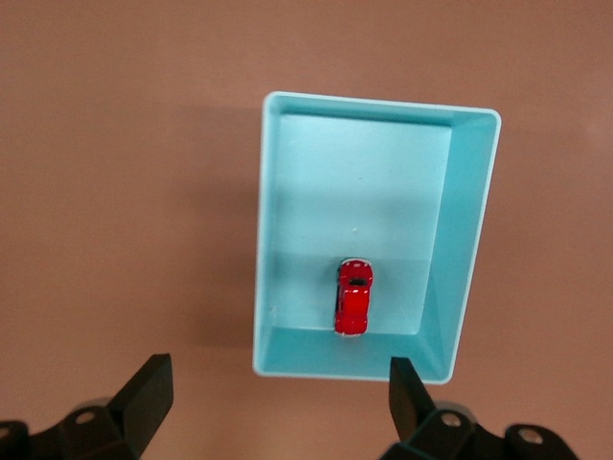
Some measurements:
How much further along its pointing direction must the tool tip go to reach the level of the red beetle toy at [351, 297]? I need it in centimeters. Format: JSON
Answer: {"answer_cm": 29.6}
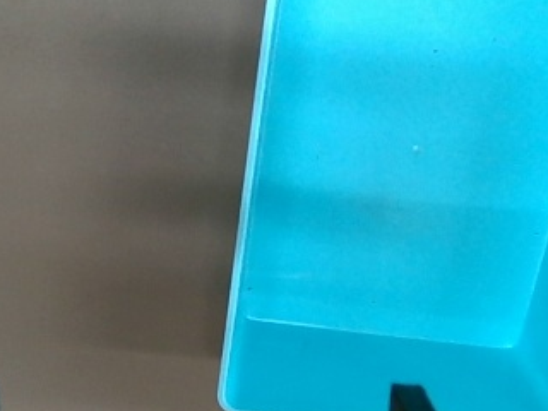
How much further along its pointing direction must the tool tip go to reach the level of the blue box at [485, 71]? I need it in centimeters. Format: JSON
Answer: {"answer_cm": 29.7}
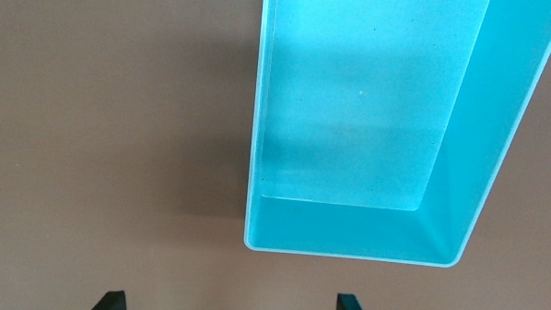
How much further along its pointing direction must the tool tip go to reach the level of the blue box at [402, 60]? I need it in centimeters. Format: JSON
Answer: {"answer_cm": 24.8}
